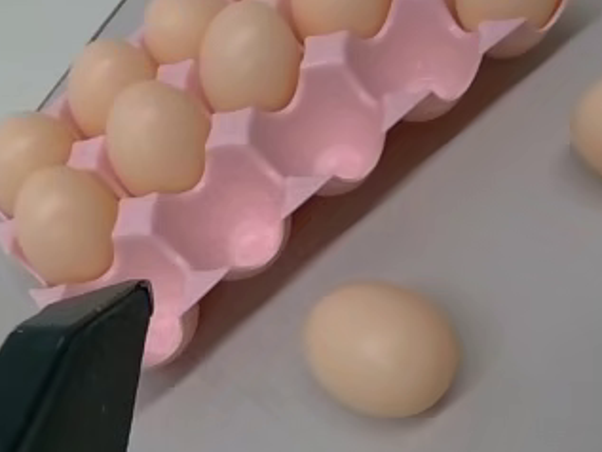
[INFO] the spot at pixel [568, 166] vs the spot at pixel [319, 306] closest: the spot at pixel [319, 306]
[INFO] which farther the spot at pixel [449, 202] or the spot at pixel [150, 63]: the spot at pixel [150, 63]
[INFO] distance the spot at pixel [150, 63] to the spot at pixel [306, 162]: 80 millimeters
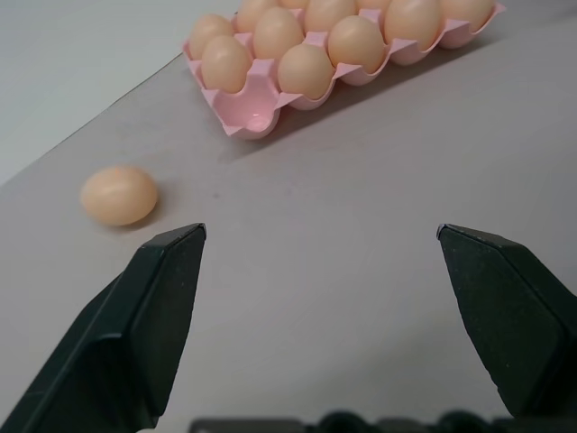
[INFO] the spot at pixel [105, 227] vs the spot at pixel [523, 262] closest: the spot at pixel [523, 262]
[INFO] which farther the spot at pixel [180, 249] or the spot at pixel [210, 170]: the spot at pixel [210, 170]
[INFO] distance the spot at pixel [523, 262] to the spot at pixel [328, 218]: 144 millimeters
